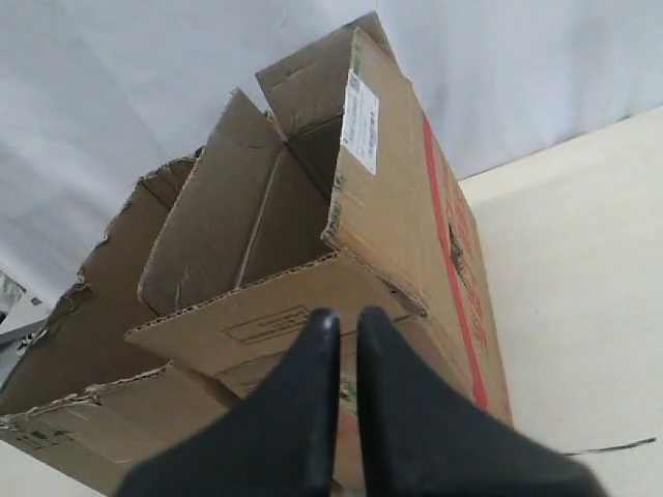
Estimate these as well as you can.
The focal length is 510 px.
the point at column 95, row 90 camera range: 55 cm
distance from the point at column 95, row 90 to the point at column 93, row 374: 29 cm
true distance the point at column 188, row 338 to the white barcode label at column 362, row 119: 17 cm
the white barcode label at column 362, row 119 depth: 32 cm
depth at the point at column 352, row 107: 32 cm
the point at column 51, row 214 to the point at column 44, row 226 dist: 3 cm
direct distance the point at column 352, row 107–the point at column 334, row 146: 17 cm
